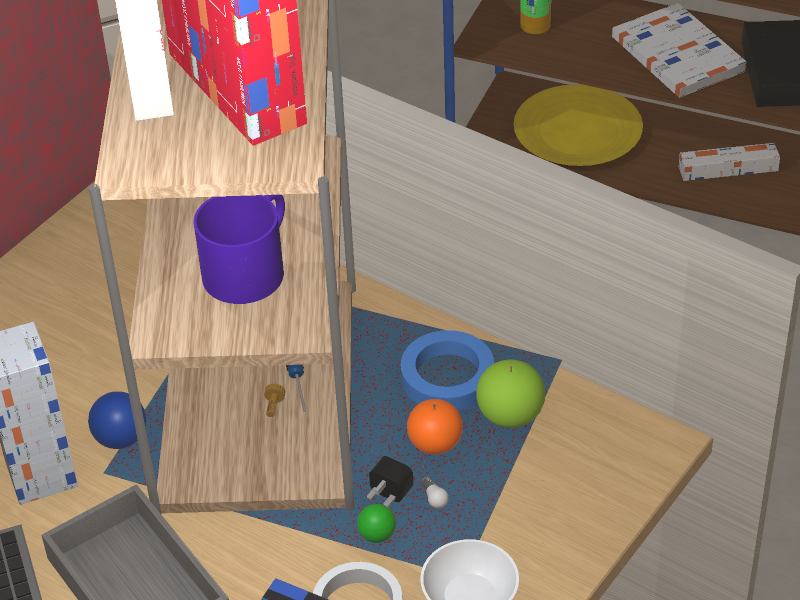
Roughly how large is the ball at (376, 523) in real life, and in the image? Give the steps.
Physical span ≈ 4.1 cm
Opposite edges: (376, 504), (376, 542)
Span in pixels = 542 - 504 = 38 px
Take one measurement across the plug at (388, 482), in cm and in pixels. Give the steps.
Physical span ≈ 4.8 cm
Opposite edges: (369, 473), (407, 492)
Span in pixels = sqrt((407 - 369)^2 + (492 - 473)^2) = 42 px
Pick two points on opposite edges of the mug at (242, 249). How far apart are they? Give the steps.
Physical span ≈ 8.6 cm
Opposite edges: (198, 251), (280, 248)
Span in pixels = sqrt((280 - 198)^2 + (251 - 248)^2) = 82 px
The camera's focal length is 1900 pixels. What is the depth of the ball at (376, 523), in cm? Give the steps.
Distance from the camera = focal length * physical span / span in pixels = 1900 * 4.1 / 38 = 205.0 cm
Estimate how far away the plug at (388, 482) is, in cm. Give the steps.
Distance from the camera = focal length * physical span / span in pixels = 1900 * 4.8 / 42 = 217.1 cm
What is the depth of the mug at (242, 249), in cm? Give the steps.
Distance from the camera = focal length * physical span / span in pixels = 1900 * 8.6 / 82 = 199.3 cm
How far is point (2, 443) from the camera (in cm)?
210.3
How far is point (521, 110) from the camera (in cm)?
394.2
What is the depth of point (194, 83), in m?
1.911
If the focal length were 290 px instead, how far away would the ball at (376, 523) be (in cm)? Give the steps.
Distance from the camera = focal length * physical span / span in pixels = 290 * 4.1 / 38 = 31.3 cm
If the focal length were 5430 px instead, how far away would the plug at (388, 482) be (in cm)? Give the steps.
Distance from the camera = focal length * physical span / span in pixels = 5430 * 4.8 / 42 = 620.6 cm
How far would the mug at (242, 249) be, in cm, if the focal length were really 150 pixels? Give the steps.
Distance from the camera = focal length * physical span / span in pixels = 150 * 8.6 / 82 = 15.7 cm
